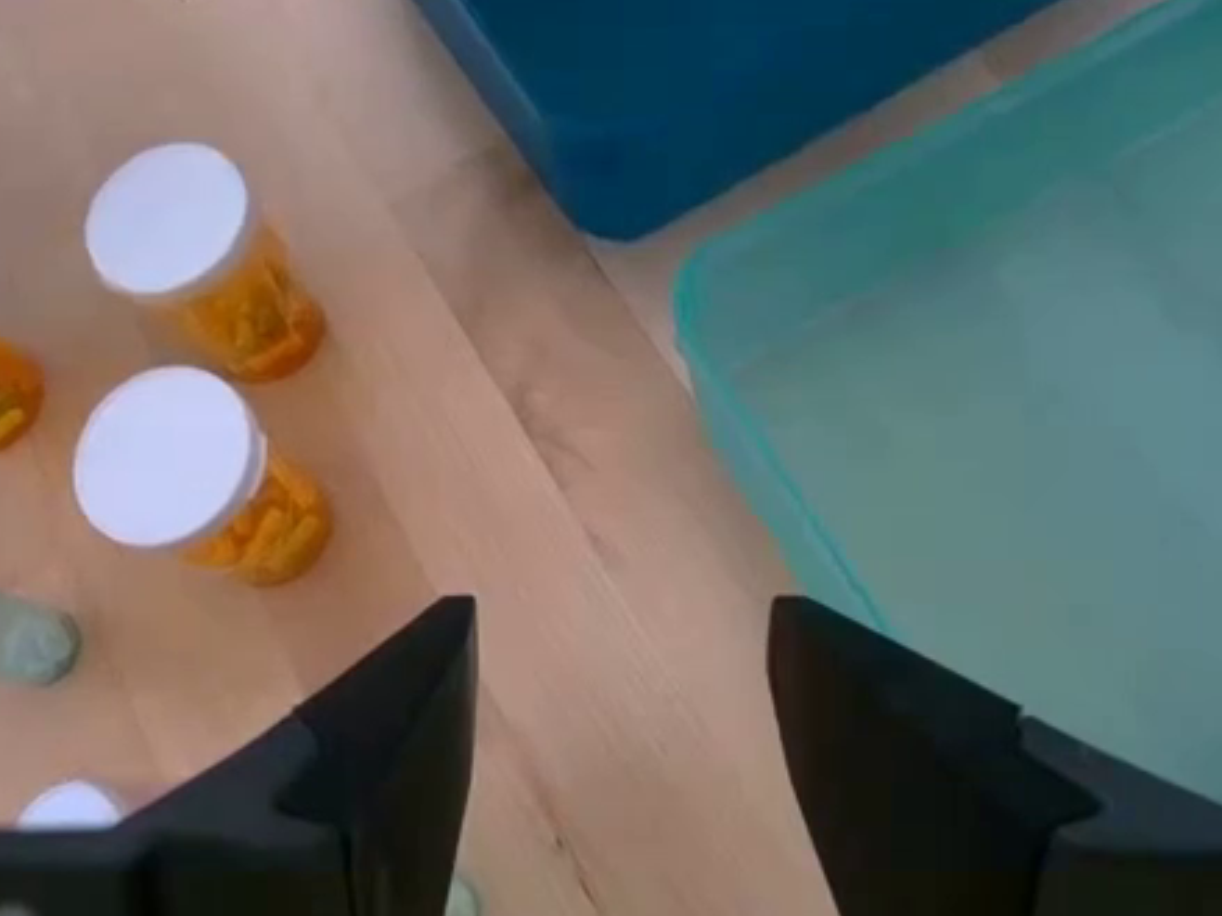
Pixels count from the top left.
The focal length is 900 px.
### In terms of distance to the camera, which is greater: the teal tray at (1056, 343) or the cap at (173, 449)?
The teal tray.

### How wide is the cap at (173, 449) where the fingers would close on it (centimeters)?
Approx. 4.3 cm.

